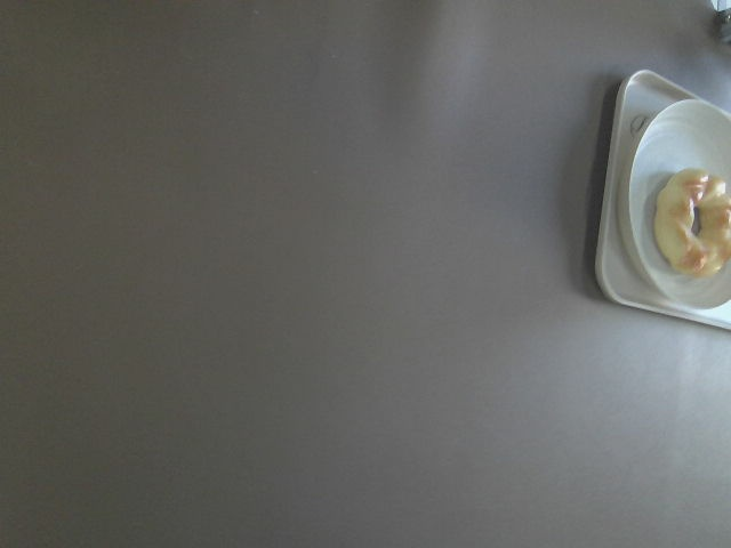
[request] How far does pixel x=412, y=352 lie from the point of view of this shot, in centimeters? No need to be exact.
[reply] about 38 cm
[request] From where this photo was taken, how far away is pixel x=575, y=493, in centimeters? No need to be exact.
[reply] about 46 cm
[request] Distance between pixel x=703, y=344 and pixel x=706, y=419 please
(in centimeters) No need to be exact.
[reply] about 8 cm
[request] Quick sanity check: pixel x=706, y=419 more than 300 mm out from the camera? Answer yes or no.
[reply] yes
